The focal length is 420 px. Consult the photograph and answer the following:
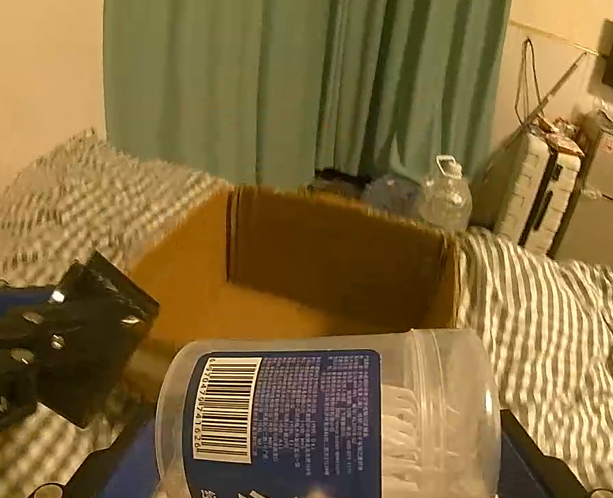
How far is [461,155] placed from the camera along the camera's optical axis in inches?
83.98

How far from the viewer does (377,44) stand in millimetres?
2086

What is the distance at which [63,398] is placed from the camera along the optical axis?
151mm

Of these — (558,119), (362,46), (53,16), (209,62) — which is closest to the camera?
(53,16)

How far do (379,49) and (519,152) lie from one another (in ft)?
3.049

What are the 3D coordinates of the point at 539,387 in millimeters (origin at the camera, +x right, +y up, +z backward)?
(277, -159, -426)

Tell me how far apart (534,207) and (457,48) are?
0.893 meters

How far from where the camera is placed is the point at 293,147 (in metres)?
2.097

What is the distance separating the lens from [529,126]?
1.844 m

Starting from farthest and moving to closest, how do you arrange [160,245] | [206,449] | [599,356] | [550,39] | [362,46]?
[362,46] → [550,39] → [599,356] → [160,245] → [206,449]

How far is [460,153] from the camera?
213.4cm

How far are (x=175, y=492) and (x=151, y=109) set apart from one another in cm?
124.1

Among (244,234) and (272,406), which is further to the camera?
(244,234)

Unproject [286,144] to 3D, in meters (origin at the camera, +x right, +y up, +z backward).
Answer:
(-0.100, 0.513, -2.016)

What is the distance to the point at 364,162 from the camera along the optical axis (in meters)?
2.427

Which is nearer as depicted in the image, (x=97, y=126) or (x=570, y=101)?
(x=97, y=126)

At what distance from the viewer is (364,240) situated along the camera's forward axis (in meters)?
0.458

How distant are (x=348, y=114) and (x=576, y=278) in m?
1.933

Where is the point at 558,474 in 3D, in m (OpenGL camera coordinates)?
(0.054, -0.048, -0.069)

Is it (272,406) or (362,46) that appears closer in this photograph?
(272,406)

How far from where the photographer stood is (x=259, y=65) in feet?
5.205

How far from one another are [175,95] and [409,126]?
1296mm

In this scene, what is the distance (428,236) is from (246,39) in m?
1.318
